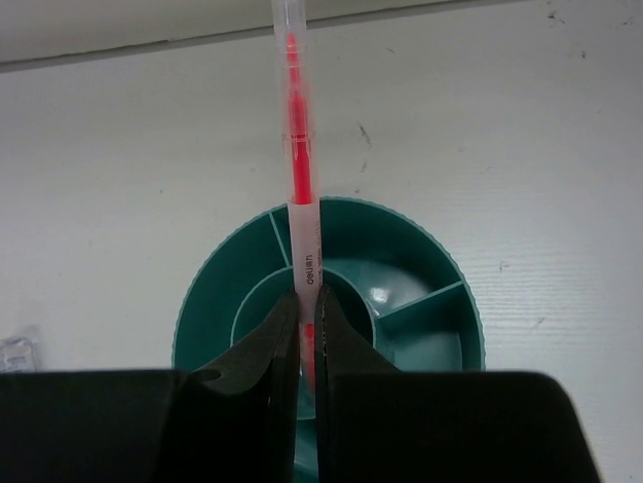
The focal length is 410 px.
Input: Please report the distance between the lens and the round teal bowl at (437, 254).
Output: Roughly 19.4 centimeters.
Input: Please report the distance between the lens and the thin pink pen at (295, 119).
Output: Roughly 11.3 centimeters.
Input: Please report the distance between the lens and the spot at (113, 101).
Output: Roughly 41.3 centimeters.
Input: Please report the distance between the lens and the spot at (95, 12).
Output: Roughly 41.3 centimeters.
